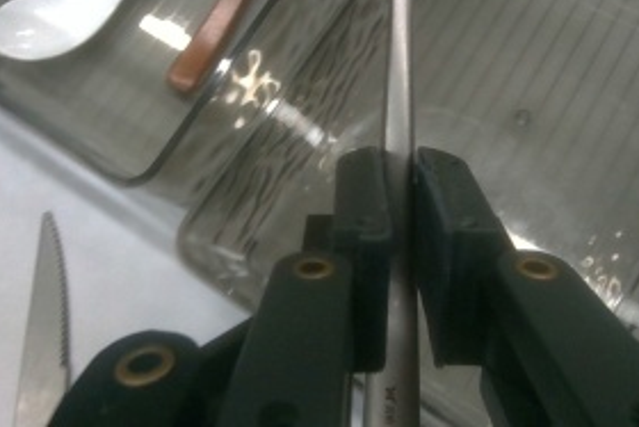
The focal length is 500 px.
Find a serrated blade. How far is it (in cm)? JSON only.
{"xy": [42, 382], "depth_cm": 21.4}
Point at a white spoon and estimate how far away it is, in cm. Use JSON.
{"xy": [42, 23], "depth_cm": 24.4}
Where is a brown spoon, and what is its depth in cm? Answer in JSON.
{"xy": [206, 37], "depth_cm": 24.8}
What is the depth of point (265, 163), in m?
0.18
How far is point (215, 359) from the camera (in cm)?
5.9
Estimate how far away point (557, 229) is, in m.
0.22
